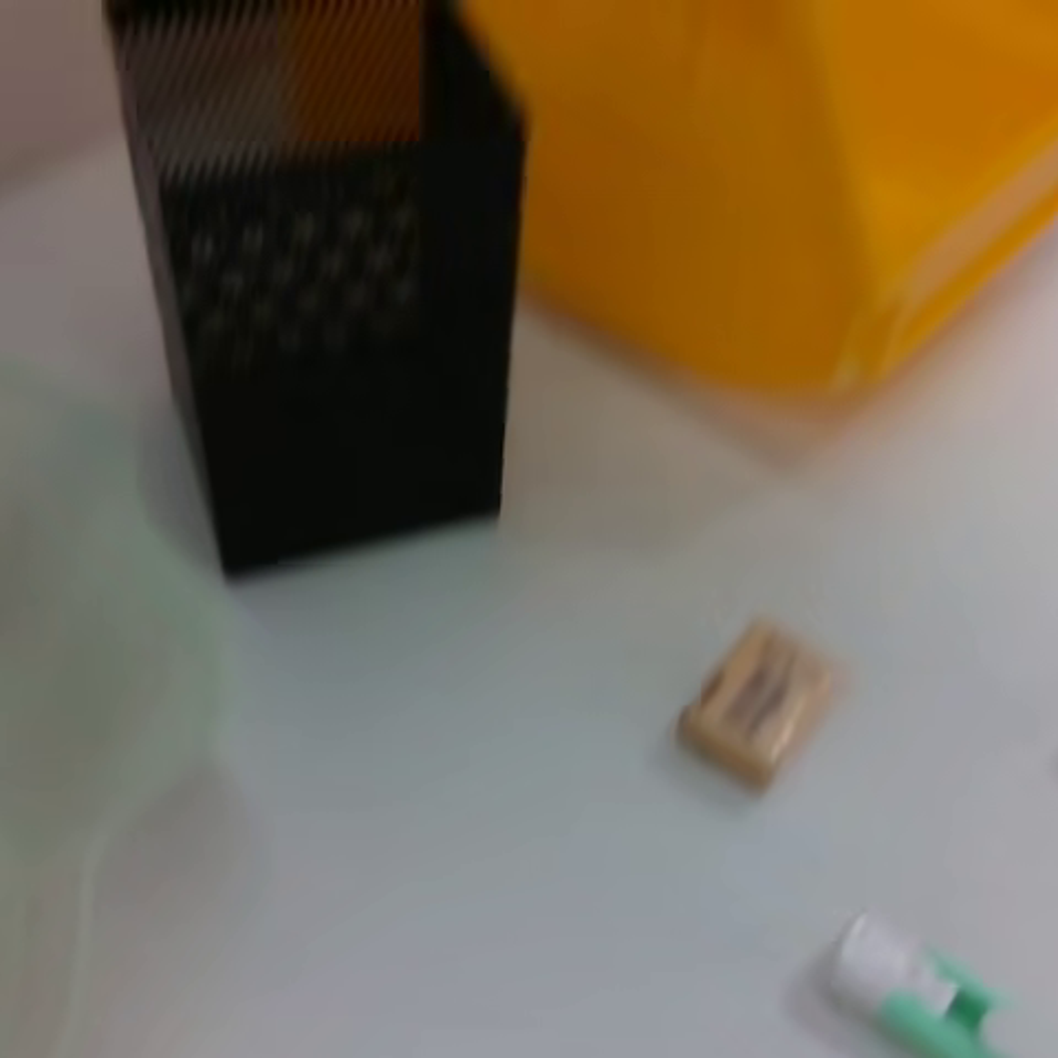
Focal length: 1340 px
Find the pen holder. Give the pixel, then the depth in inches. It may not be in the frame, in which case answer None. <333, 309>, 10.6 inches
